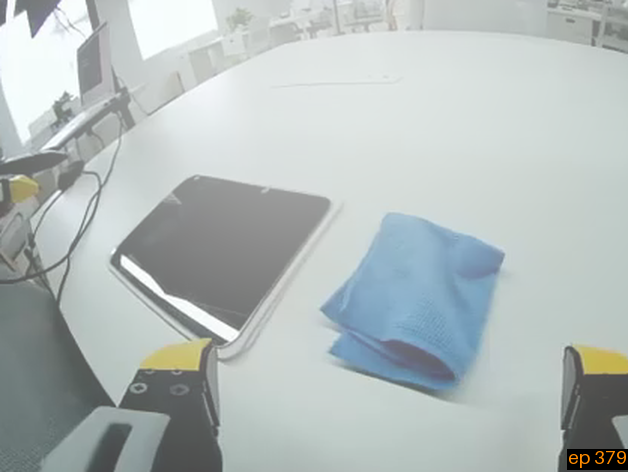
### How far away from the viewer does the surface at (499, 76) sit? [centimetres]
44.6

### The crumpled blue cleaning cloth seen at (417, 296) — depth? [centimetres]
16.5

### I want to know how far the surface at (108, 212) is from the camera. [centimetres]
40.7

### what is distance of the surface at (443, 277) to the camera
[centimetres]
17.2

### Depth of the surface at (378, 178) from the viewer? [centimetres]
29.0

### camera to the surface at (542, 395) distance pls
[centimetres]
11.8

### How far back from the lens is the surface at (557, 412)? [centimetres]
10.7

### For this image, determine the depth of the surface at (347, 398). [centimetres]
15.5

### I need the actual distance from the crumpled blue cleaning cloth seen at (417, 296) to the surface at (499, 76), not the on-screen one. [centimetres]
50.8

